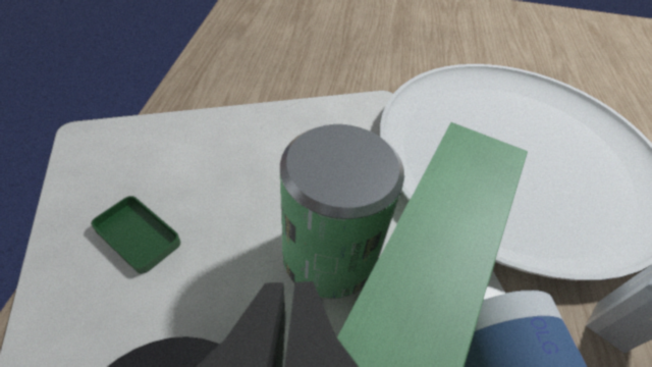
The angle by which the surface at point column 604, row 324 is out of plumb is 0 deg.
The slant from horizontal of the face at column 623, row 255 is 26 deg.
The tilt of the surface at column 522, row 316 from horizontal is 9 deg.
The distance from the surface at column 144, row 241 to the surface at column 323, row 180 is 17.4 centimeters.
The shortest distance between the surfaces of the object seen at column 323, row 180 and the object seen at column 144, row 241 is 8.1 centimeters.
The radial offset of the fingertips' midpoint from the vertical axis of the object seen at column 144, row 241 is 17.1 centimeters.
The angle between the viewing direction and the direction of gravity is 40 deg.
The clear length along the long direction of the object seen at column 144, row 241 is 6.2 centimeters.
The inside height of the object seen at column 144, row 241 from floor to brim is 0.8 centimeters.
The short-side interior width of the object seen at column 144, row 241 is 3.6 centimeters.
